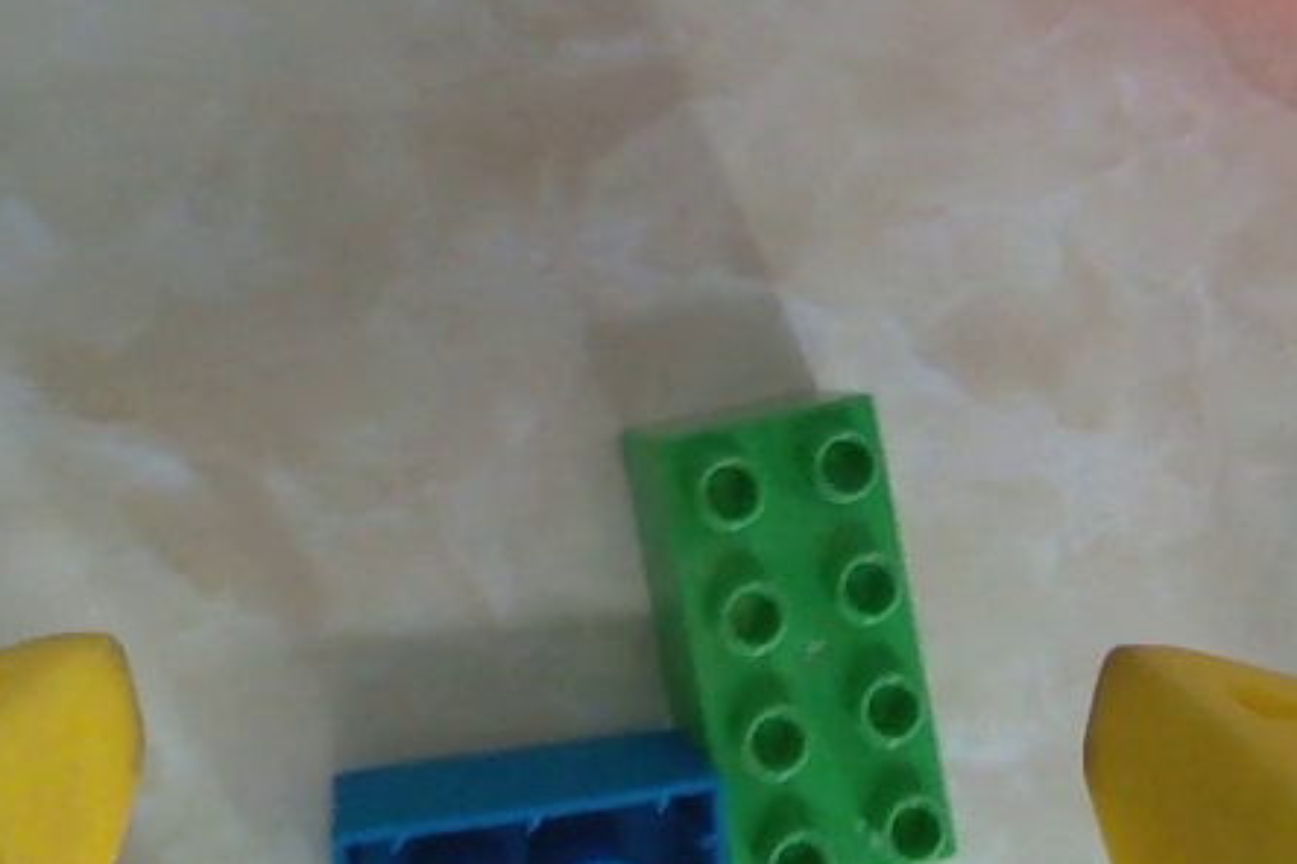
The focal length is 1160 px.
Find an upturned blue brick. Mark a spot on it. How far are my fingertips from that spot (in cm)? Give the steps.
Where the fingertips would meet: pixel (613, 699), depth ~ 9.4 cm
Upturned blue brick: pixel (531, 856), depth ~ 14.1 cm
Forward = object depth - fingertip depth = 14.1 - 9.4 = 4.7 cm
Right of the fingertips ~ -1.0 cm
Down from the fingertips ~ 3.7 cm
Distance = sqrt(forward**2 + right**2 + down**2) = sqrt(4.7**2 + (-1.0)**2 + 3.7**2) = 6.1 cm
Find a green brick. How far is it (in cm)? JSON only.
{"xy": [794, 657], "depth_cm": 15.0}
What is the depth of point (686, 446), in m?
0.15
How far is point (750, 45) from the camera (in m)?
0.17
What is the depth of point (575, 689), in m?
0.16
